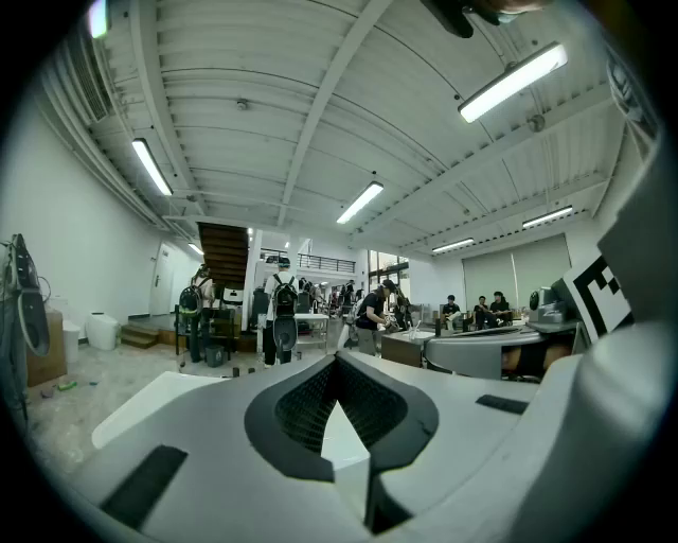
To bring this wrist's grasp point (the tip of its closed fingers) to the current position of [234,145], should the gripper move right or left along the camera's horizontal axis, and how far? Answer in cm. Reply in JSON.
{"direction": "left", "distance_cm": 128.9}

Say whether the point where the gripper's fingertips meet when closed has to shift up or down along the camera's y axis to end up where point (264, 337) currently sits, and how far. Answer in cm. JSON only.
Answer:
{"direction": "down", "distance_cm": 104.4}

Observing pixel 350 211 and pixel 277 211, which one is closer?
pixel 350 211

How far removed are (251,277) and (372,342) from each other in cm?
295.6

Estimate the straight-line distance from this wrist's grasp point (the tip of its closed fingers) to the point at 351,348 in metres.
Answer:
3.72

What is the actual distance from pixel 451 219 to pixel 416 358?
3213mm

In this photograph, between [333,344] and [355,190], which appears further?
[333,344]

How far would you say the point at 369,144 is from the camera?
62.07 inches

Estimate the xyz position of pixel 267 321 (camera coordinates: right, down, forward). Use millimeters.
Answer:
(-1059, 779, 2212)

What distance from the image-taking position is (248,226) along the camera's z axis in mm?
3137

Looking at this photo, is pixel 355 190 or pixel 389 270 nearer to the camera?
pixel 355 190

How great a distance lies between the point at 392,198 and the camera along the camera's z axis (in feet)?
8.52

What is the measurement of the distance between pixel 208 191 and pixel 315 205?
2.01 meters

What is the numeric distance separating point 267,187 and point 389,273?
4.39 m

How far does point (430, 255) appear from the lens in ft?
17.00

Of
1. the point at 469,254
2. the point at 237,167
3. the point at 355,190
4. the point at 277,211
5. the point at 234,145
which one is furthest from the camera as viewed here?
the point at 469,254

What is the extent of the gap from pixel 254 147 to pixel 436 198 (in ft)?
9.62

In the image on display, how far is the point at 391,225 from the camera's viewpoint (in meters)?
3.58

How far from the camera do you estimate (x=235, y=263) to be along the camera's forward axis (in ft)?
13.56

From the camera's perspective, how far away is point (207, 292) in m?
2.00

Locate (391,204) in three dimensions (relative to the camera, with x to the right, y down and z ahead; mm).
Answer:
(974, -1211, 2751)

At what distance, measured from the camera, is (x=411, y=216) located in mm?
3130

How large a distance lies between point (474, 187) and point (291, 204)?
3216 millimetres

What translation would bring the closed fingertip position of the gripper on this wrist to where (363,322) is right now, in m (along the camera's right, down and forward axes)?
(0.313, 0.622, 1.847)

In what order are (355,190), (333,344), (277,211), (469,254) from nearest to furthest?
(355,190), (277,211), (333,344), (469,254)

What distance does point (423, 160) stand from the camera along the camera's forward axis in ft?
5.58

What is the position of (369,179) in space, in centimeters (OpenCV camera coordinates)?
(45.5, -134.0, 217.8)
